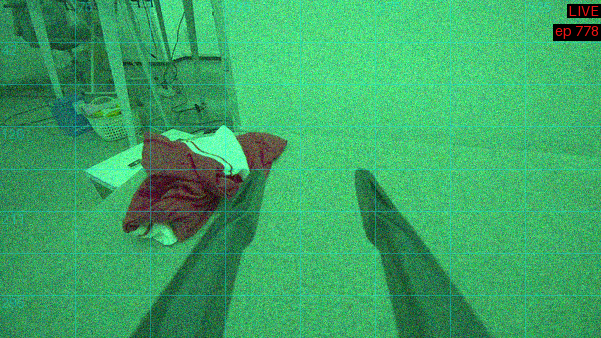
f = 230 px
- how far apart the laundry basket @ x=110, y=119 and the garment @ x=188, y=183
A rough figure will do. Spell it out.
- one hundred eighteen centimetres
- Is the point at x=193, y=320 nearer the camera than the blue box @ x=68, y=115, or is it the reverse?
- the point at x=193, y=320
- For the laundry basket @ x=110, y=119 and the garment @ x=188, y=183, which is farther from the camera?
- the laundry basket
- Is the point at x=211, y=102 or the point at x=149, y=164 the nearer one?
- the point at x=149, y=164
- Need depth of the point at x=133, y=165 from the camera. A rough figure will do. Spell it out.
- sixty-nine centimetres
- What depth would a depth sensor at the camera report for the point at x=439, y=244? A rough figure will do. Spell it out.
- twenty-four centimetres
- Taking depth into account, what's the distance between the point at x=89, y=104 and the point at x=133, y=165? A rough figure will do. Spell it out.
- eighty-one centimetres
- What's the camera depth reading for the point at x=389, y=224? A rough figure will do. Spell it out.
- seven centimetres
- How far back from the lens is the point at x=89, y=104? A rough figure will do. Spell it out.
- one hundred sixteen centimetres
